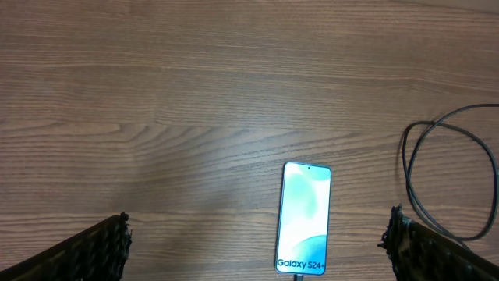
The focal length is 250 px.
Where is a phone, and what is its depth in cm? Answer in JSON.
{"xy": [307, 179], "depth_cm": 38.3}
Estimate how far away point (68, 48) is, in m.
0.37
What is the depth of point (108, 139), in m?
0.35
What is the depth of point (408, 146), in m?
0.43
